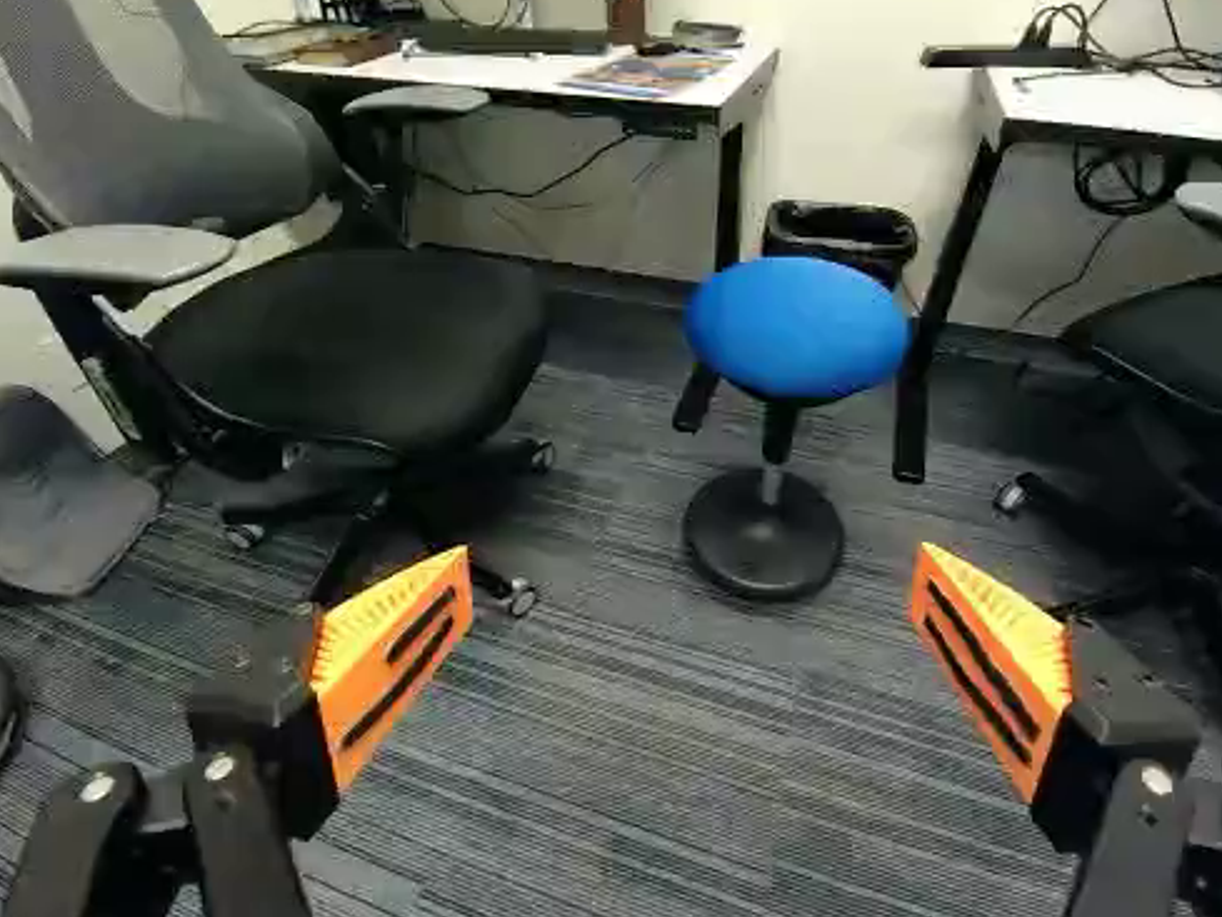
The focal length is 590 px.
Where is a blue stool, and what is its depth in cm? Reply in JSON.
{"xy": [805, 333], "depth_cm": 78.4}
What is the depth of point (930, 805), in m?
0.875
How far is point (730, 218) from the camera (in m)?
1.479
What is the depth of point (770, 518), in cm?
117.7
